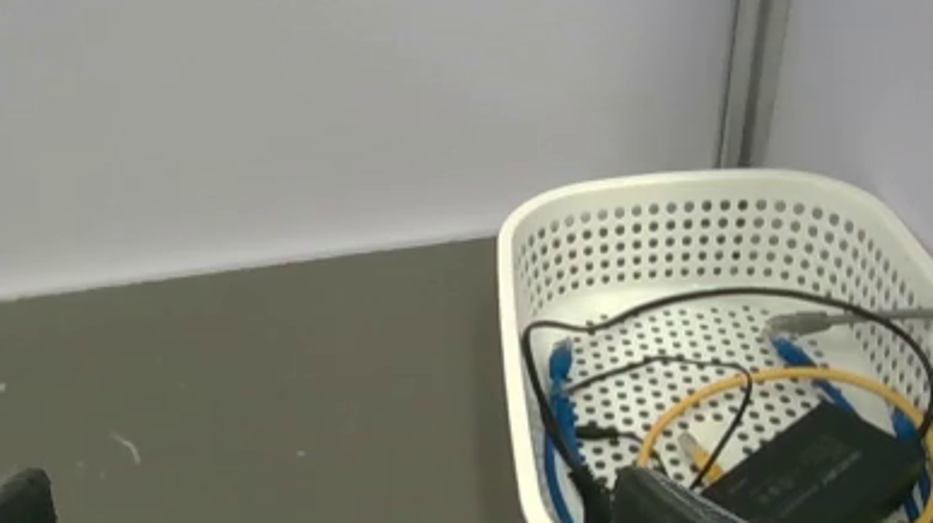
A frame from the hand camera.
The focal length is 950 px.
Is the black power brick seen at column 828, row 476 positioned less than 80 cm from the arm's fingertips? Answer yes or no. yes
